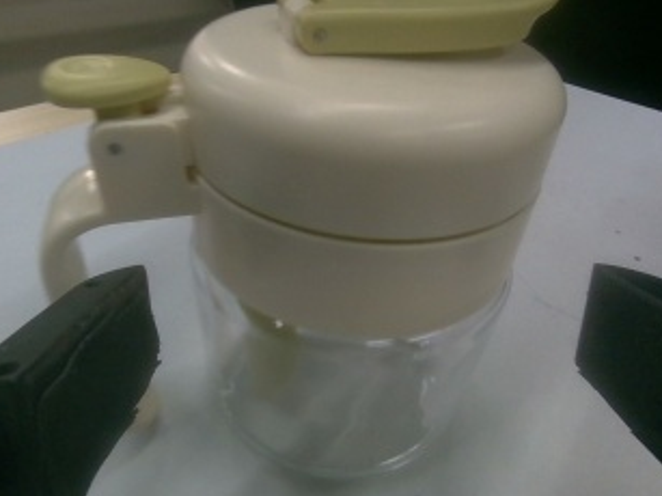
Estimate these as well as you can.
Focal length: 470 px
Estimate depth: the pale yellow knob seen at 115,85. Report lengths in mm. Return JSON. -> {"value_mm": 76}
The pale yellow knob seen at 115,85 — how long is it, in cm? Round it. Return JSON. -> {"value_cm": 2}
